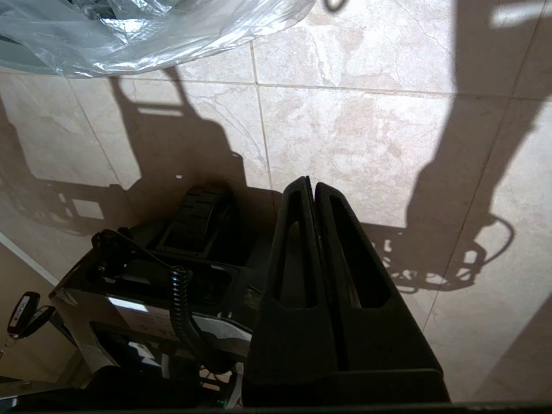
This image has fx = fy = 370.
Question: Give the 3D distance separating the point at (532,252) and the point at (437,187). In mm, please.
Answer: Between the point at (532,252) and the point at (437,187), the distance is 197 mm.

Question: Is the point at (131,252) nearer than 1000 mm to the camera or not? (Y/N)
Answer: Y

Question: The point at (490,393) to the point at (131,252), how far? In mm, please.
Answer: The straight-line distance between the point at (490,393) and the point at (131,252) is 919 mm.

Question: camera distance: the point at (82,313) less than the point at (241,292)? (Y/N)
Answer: N

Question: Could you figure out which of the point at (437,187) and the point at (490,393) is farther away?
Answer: Of the point at (437,187) and the point at (490,393), the one sitting further away is the point at (490,393).

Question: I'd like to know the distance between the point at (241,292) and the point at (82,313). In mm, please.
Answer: The 3D distance between the point at (241,292) and the point at (82,313) comes to 255 mm.

